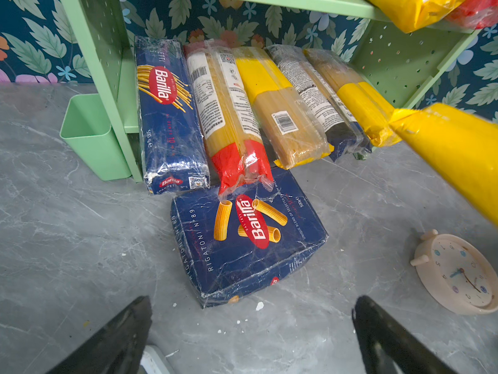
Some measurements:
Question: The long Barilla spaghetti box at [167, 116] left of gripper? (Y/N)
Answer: Y

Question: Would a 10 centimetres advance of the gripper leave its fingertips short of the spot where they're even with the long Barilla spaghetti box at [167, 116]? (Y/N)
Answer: Y

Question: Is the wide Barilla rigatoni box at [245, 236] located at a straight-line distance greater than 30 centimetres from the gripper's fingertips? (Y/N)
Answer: N

